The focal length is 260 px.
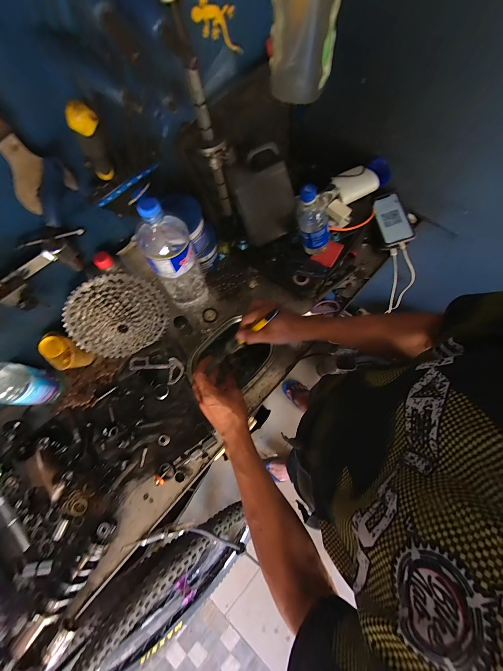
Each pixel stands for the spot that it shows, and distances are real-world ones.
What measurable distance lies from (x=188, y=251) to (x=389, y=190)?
580 millimetres

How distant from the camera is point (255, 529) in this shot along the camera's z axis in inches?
14.65

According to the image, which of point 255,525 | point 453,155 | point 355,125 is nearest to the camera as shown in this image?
point 255,525

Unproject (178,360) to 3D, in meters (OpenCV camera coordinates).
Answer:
(-0.173, 0.061, 0.620)

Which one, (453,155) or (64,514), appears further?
(453,155)

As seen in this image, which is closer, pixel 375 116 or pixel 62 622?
pixel 62 622

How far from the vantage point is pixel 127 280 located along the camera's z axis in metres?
0.525

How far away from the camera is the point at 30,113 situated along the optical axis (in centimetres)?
32.4

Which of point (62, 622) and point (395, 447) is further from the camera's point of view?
point (62, 622)

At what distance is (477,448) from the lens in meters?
0.190

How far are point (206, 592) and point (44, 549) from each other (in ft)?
3.054

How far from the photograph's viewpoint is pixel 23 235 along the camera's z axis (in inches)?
14.98

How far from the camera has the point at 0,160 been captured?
316mm

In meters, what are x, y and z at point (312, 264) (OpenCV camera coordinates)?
(0.147, -0.173, 0.628)

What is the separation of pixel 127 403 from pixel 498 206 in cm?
101.0

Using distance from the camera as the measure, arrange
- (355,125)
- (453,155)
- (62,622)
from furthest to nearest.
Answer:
1. (355,125)
2. (453,155)
3. (62,622)

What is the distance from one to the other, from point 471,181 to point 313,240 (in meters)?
0.399

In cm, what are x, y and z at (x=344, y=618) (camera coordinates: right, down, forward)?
(9.6, 29.3, 26.9)

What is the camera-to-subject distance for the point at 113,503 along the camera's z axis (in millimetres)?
519

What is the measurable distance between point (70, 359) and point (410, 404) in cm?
60.5

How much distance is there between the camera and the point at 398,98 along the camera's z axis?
510mm

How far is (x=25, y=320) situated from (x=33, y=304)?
11.8cm

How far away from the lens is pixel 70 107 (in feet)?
0.926
